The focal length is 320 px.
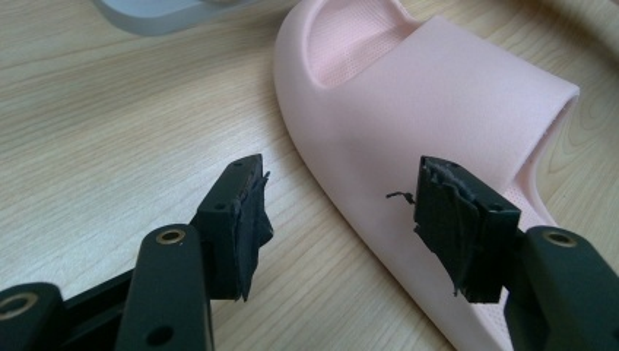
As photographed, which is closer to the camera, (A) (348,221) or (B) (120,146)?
(B) (120,146)

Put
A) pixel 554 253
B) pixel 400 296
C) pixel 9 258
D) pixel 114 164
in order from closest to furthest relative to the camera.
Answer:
pixel 554 253
pixel 9 258
pixel 114 164
pixel 400 296

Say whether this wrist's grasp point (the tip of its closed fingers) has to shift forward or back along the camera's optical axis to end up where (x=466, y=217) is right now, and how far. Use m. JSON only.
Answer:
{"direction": "back", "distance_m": 0.036}

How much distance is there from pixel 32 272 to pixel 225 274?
0.09m

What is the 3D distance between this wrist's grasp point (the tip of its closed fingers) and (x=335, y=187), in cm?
4.0

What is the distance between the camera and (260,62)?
0.18 m

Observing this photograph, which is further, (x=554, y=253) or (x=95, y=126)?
(x=95, y=126)

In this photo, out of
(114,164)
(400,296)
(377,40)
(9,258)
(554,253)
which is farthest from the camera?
(377,40)

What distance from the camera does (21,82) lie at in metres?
0.14

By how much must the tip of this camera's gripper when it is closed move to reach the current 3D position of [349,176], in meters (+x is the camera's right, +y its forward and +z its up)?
(0.009, 0.032, 0.007)

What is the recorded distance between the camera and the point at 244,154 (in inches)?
6.30

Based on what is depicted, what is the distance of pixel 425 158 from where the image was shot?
99mm

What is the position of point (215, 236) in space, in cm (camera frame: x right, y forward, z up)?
(-2.1, 7.2, -1.4)

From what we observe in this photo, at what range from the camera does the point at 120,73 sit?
0.506 feet

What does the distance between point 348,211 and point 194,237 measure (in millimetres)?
96

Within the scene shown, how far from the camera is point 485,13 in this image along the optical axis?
283 mm

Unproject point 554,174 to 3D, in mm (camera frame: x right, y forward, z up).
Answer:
(181, 233, 1)

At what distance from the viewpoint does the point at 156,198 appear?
139 mm

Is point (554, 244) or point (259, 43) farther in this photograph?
point (259, 43)

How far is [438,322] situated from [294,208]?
88mm

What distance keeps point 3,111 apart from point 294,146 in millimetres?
126

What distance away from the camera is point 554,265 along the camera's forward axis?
6.1cm

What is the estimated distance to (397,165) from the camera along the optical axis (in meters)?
0.13

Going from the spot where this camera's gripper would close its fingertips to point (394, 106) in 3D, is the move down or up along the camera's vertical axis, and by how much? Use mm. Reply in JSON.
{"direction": "up", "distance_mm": 37}

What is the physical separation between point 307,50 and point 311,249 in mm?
95

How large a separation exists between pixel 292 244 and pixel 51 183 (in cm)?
10.4

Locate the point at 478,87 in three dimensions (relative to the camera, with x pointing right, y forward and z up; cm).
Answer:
(6.9, 12.8, 3.6)
